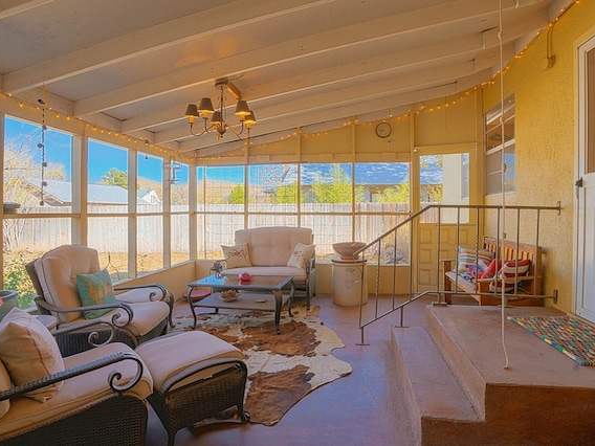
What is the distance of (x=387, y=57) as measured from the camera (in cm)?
384

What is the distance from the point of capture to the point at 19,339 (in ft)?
5.10

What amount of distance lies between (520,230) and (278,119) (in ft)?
11.7

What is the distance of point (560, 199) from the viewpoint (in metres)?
3.19

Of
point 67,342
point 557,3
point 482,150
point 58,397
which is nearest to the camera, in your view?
point 58,397

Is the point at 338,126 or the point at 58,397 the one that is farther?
the point at 338,126

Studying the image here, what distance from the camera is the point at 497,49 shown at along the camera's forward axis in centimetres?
418

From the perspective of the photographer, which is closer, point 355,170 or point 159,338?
point 159,338

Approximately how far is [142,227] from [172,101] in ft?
5.99

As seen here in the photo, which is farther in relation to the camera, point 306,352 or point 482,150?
point 482,150

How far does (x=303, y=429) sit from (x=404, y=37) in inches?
139

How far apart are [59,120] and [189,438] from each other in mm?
3122

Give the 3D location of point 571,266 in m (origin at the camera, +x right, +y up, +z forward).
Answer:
(2.34, -0.37, 3.04)

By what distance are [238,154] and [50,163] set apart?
122 inches

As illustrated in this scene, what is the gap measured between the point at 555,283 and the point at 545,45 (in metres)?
2.31

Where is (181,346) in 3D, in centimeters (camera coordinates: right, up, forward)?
(-77, -82, 234)

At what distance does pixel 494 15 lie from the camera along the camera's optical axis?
10.8ft

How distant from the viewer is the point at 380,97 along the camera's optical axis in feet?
17.3

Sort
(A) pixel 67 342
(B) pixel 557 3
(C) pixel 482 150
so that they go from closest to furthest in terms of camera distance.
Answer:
(A) pixel 67 342 → (B) pixel 557 3 → (C) pixel 482 150

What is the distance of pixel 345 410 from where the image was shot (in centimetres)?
233

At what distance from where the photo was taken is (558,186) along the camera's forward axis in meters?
3.23

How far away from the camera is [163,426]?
2044 mm

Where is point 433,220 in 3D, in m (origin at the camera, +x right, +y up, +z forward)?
(2.15, 0.04, 5.61)
